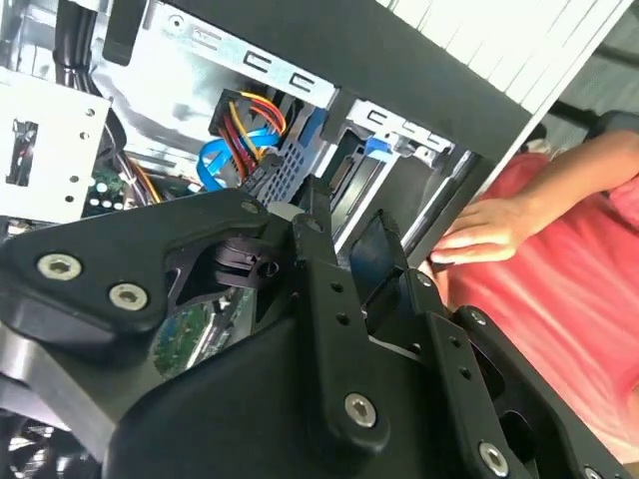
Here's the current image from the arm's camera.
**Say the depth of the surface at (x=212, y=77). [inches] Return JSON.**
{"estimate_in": 12.5}

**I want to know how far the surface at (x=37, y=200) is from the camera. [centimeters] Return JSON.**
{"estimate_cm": 16.2}

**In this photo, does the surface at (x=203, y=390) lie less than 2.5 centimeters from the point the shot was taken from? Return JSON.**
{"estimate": false}

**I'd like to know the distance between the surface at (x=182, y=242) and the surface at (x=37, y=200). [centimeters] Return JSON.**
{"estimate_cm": 11.7}

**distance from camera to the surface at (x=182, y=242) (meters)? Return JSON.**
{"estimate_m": 0.086}

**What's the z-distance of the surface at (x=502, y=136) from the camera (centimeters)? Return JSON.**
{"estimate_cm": 24.1}

